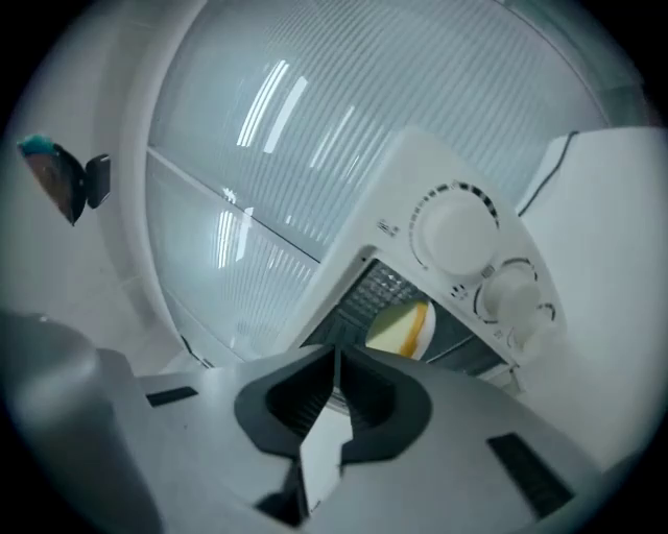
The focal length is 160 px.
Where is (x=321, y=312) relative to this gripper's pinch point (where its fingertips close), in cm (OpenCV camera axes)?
(-0.5, -1.2, 2.8)

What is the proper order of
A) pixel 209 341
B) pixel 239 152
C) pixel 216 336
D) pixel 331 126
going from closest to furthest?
pixel 331 126 < pixel 239 152 < pixel 216 336 < pixel 209 341

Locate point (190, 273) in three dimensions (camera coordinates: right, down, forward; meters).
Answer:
(-0.854, 0.049, 0.734)

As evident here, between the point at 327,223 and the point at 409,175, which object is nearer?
the point at 409,175

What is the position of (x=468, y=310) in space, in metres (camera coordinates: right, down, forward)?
(0.094, 0.032, 0.090)

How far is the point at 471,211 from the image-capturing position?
0.063 meters

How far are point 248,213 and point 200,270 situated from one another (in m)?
0.524

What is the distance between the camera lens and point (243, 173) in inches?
15.61

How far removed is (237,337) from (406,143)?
113.1 cm

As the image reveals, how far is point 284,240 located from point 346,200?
21.0 centimetres

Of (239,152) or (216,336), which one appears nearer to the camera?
(239,152)

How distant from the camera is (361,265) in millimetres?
107

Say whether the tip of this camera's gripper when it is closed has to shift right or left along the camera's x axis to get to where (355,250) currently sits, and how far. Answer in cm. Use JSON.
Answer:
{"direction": "right", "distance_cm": 1.9}

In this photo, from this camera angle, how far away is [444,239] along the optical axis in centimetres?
7.0

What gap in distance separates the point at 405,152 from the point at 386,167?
0.013 m

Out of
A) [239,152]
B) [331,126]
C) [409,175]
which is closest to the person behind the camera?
[409,175]

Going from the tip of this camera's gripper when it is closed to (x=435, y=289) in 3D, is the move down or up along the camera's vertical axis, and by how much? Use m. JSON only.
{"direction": "up", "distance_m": 0.037}

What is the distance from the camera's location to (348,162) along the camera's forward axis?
31.9 centimetres

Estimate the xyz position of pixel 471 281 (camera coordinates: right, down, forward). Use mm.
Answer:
(85, 10, 81)

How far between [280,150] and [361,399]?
19.29 inches

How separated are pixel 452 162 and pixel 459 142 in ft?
1.112

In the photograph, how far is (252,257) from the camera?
1.692ft

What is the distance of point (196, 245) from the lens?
60.5 cm

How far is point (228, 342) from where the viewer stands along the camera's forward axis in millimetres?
948

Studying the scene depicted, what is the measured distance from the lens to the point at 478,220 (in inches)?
2.45

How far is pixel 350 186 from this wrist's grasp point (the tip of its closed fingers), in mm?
336

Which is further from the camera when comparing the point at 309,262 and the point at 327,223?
the point at 309,262
